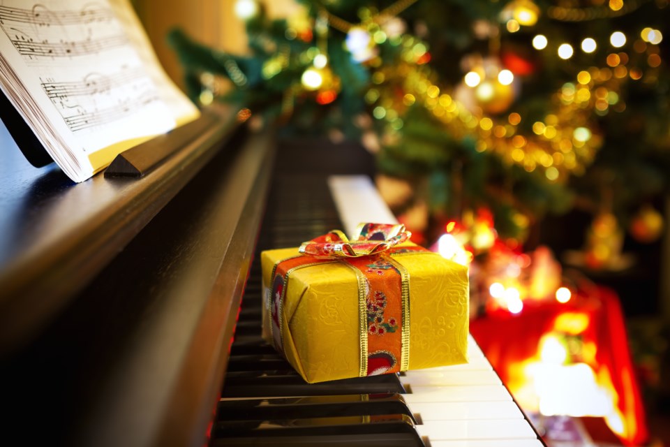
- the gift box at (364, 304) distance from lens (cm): 43.7
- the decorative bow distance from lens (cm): 45.6
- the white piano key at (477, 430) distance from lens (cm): 42.2
